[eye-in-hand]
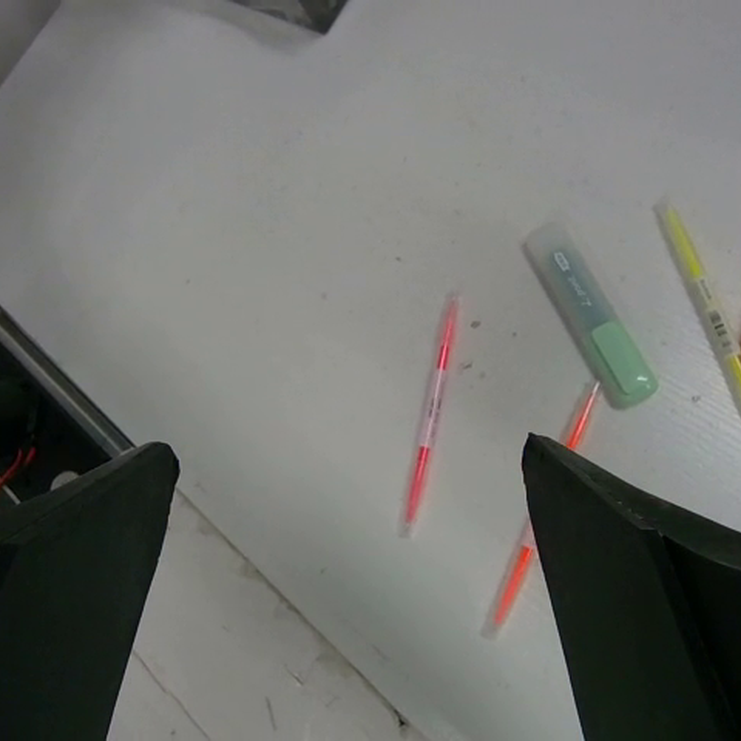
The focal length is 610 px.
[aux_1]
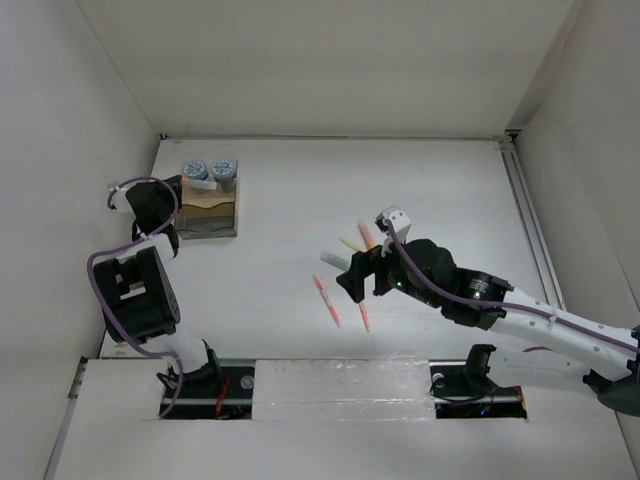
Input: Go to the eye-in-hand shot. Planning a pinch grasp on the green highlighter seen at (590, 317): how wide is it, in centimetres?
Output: Just about 2.7 cm.
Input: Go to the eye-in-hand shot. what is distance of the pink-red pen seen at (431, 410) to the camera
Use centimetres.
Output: Roughly 37.2 cm.
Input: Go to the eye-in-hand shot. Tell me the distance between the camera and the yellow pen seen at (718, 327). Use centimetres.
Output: Somewhere near 32.6 cm.
